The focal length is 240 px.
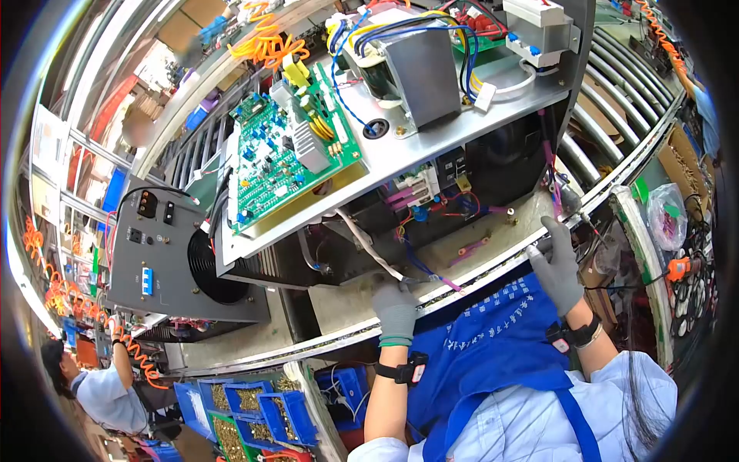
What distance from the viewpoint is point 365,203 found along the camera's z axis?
0.33 m

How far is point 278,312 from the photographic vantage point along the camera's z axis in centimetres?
56.1

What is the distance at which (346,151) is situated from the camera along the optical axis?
217 mm

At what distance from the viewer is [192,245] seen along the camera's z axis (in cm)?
41.9

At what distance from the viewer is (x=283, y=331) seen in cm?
53.9

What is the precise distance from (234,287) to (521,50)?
68.1 cm

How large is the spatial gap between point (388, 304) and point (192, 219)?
48.0 centimetres

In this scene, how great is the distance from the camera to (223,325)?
0.59 m

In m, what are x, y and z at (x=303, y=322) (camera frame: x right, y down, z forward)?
(-0.186, 0.278, 0.604)

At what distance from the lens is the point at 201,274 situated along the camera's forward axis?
0.41 meters

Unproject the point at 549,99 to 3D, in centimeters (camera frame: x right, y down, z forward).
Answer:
(20.3, -13.9, 18.1)

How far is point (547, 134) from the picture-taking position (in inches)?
9.91

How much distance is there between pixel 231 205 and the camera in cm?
25.7

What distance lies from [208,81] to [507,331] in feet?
3.30

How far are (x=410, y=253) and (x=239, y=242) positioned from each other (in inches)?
12.05

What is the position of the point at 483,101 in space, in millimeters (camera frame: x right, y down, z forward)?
(112, -119, 192)
